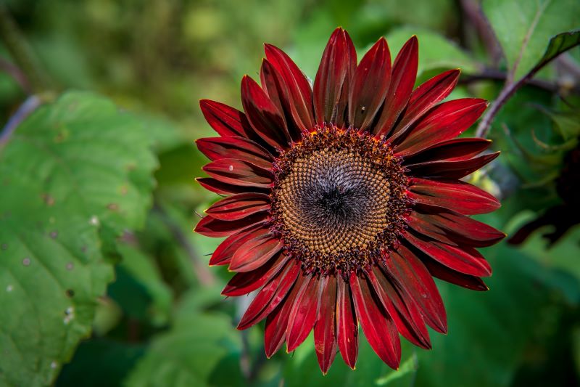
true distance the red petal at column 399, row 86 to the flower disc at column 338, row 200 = 0.050 m
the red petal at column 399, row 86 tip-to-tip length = 0.037 m
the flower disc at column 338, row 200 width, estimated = 0.052 m
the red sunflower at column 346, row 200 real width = 0.122 m
